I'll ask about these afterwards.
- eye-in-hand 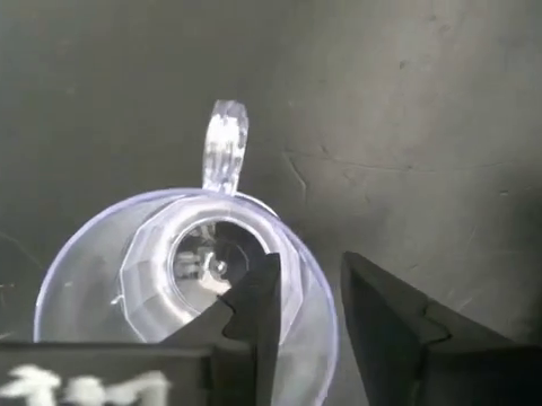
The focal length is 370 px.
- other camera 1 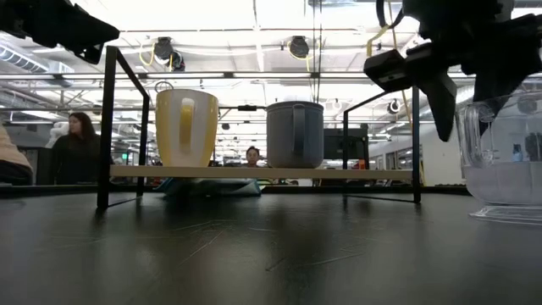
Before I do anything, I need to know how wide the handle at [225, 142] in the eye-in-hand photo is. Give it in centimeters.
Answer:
about 1.9 cm
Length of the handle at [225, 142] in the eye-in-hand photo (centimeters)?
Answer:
about 4.3 cm
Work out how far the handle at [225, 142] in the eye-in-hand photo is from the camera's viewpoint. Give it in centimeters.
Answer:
about 17.0 cm
